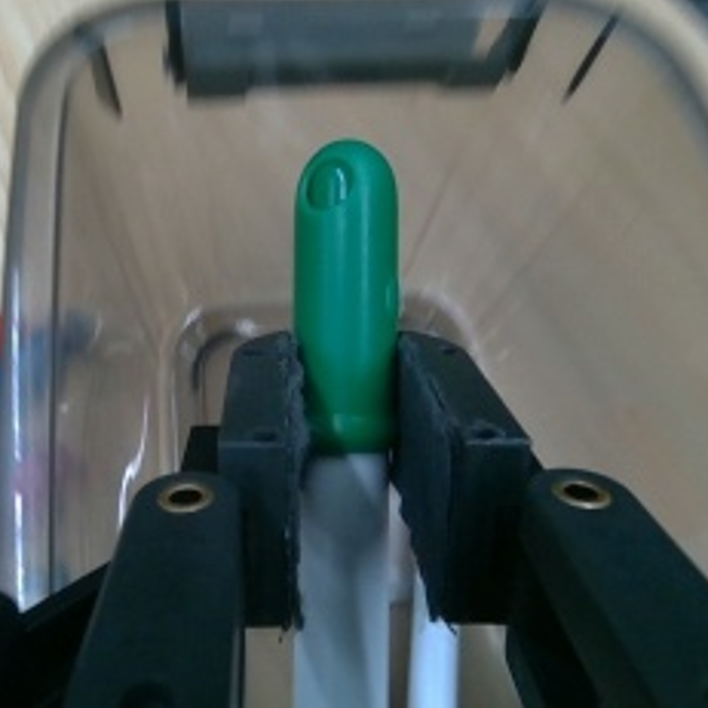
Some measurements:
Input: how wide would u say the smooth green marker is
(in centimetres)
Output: 1.7 cm
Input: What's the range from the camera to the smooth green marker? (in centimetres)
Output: 10.2 cm
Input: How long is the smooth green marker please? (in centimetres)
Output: 5.0 cm
